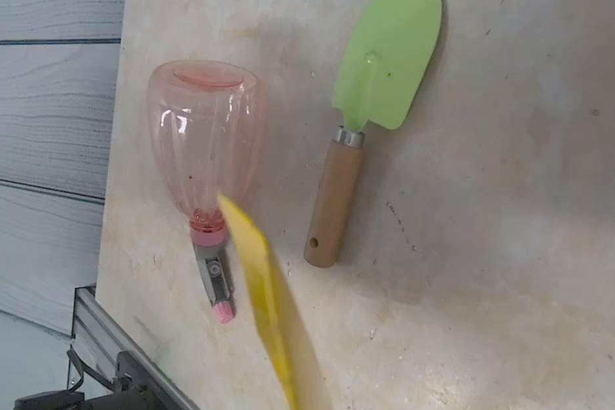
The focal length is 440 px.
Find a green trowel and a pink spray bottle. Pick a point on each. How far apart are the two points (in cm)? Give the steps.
Green trowel: at (386, 59), depth ~ 26.3 cm
Pink spray bottle: at (205, 127), depth ~ 29.8 cm
Gap across the image ~ 12.4 cm
Depth gap = 29.8 - 26.3 = 3.5 cm
Straight-line distance = sqrt(gap across the image**2 + depth gap**2) = sqrt(12.4**2 + 3.5**2) = 12.9 cm
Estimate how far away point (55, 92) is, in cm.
58.4
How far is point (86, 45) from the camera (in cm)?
59.4
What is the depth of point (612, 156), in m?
0.187
